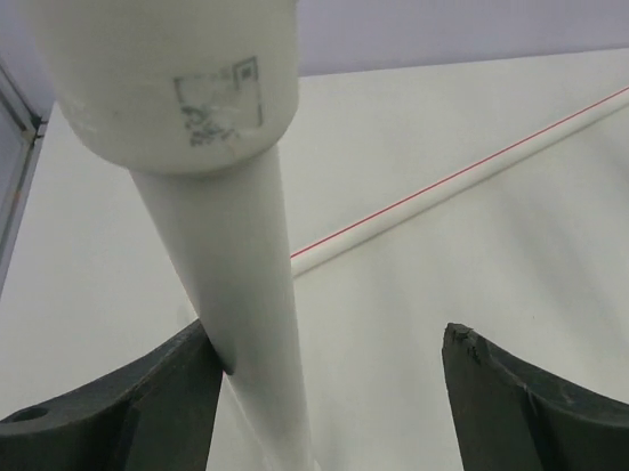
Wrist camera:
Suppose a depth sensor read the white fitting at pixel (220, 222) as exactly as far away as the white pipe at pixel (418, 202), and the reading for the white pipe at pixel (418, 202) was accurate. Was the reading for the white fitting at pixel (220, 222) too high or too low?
too high
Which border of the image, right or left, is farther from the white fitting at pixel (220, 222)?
right
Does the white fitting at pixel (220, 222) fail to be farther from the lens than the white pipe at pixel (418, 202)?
yes
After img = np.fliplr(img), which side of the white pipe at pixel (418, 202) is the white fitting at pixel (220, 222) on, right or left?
right
